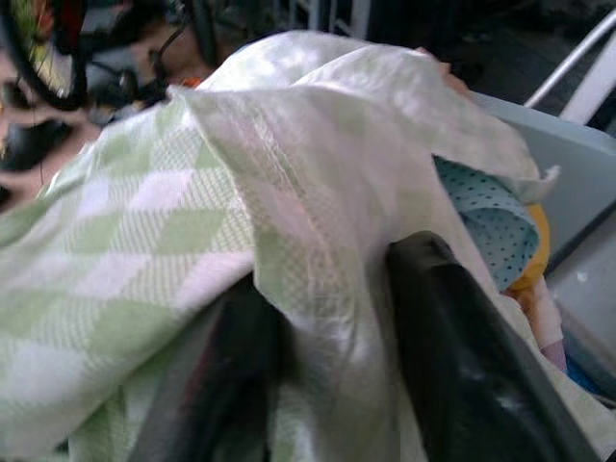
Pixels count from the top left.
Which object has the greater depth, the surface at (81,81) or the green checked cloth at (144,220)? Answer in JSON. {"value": "surface at (81,81)"}
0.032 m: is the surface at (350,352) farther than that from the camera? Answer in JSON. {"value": true}
